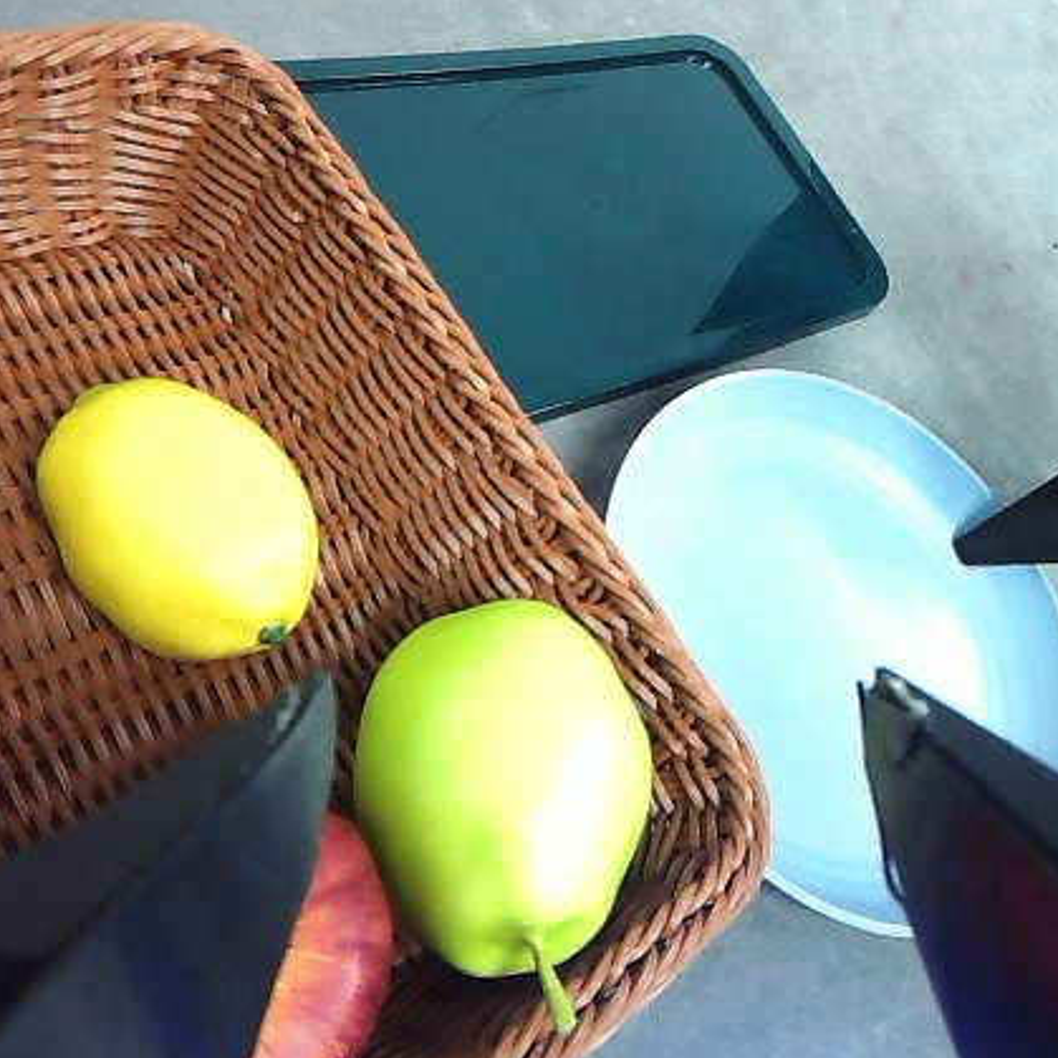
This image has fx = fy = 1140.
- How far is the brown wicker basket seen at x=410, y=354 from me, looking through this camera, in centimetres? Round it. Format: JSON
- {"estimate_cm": 33}
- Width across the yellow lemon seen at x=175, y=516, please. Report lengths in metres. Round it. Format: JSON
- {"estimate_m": 0.08}
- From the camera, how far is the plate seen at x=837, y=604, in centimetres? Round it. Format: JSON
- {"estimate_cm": 43}
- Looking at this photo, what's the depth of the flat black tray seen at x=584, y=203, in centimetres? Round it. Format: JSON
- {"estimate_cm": 47}
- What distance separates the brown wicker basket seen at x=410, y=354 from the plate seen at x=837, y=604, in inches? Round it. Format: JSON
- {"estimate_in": 7}
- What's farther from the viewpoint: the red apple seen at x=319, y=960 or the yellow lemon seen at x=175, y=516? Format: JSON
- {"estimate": "yellow lemon"}
